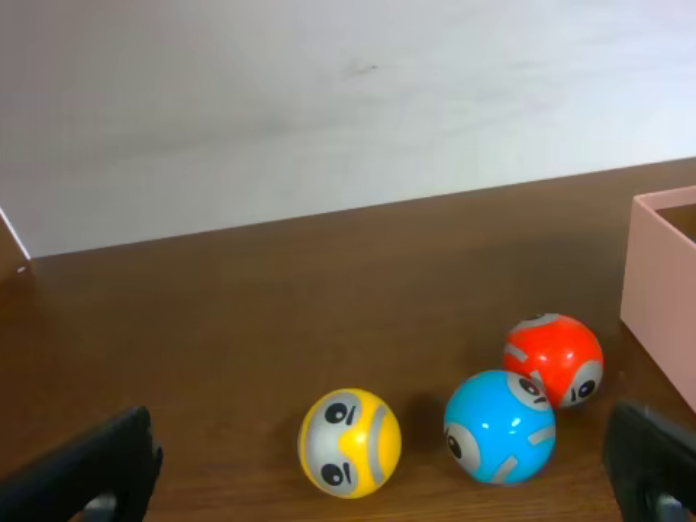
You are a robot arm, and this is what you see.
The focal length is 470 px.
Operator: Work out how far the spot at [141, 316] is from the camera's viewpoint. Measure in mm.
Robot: About 504 mm from the camera.
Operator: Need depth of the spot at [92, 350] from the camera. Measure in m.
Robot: I'd say 0.467 m.
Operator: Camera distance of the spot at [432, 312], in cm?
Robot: Maybe 40.3 cm.
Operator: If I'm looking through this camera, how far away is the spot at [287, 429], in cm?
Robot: It's about 32.4 cm away.
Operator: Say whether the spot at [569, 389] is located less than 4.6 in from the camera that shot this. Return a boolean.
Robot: false
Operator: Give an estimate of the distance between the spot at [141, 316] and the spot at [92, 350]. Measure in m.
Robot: roughly 0.055 m
